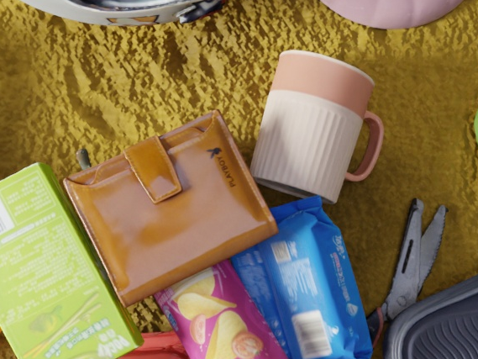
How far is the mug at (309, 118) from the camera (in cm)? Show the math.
Endpoints: (336, 59), (301, 197)
True size ≈ 12.1 cm
Apparent size = √((336 − 301)² + (197 − 59)²) = 142 px
Focal length ≈ 770 px
Depth = focal length × true size / apparent size = 770 × 12.1 / 142 = 65.6 cm
